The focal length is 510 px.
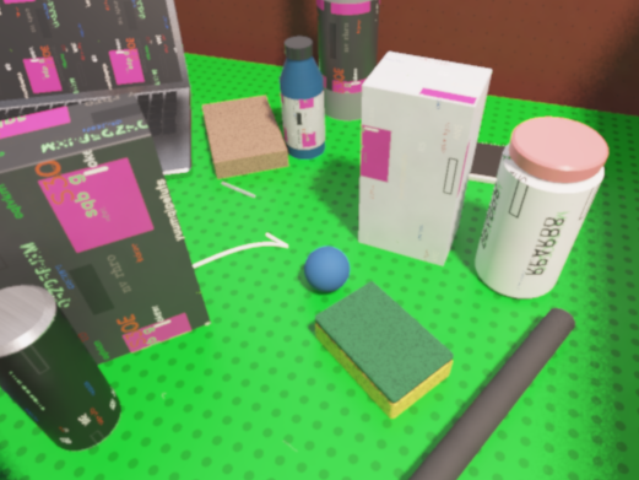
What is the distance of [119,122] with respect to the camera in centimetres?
33.8

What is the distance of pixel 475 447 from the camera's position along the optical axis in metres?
0.350

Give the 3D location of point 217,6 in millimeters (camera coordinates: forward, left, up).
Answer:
(830, 159, 366)

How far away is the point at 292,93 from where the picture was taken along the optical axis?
57.9 cm

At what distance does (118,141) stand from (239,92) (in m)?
0.467

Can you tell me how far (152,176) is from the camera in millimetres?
345

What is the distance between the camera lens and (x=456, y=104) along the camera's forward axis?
1.265 ft

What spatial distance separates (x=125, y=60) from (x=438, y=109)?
511 millimetres

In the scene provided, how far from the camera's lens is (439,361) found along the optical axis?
0.391 metres

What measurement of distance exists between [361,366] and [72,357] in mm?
200

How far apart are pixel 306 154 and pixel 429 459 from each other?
0.396 metres

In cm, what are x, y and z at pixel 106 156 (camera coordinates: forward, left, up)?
(32.3, 13.1, 5.1)

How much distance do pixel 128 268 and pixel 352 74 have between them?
39.7 centimetres

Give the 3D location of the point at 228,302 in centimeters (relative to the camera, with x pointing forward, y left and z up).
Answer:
(48.0, 8.4, -5.9)

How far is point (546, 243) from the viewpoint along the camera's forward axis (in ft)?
1.355

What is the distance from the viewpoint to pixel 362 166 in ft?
1.518

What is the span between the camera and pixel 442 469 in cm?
33.6
